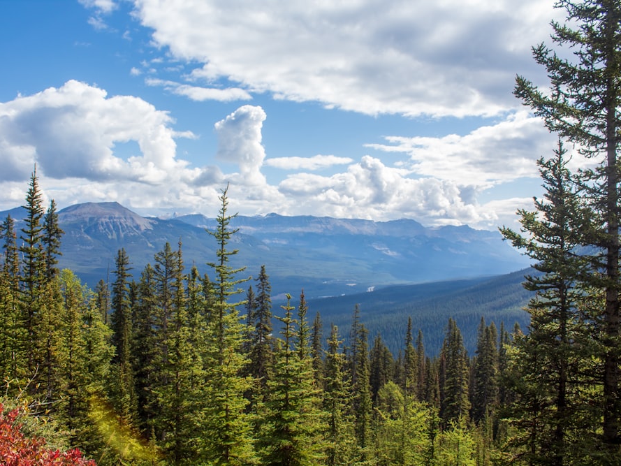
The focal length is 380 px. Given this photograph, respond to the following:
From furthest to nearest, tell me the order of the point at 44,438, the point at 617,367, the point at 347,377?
1. the point at 347,377
2. the point at 617,367
3. the point at 44,438

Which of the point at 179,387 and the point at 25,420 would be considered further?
the point at 179,387

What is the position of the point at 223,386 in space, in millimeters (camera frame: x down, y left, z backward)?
(7745, 4416, -19024)

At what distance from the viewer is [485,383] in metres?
67.4

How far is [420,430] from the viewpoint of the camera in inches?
1105

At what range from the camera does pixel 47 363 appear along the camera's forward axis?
24869 mm

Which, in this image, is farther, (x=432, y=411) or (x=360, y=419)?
(x=360, y=419)

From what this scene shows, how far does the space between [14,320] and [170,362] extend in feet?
37.4

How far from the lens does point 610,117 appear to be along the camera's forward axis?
1146 cm

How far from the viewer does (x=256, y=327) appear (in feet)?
134

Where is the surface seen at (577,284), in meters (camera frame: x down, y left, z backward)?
(1.64, -8.48, -12.24)

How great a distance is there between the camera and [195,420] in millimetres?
20549

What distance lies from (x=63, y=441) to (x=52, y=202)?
3107cm

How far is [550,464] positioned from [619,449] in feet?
8.73

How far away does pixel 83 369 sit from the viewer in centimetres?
2776

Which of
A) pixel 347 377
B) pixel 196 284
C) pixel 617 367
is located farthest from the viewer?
pixel 347 377

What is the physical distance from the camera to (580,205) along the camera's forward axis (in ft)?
38.9

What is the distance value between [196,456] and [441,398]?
5910 centimetres

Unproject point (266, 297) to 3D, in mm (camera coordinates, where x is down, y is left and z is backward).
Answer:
(7013, 4838, -41286)

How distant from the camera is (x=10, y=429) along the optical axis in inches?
287

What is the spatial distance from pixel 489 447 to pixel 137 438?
36522 millimetres

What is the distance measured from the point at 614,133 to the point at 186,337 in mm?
22131
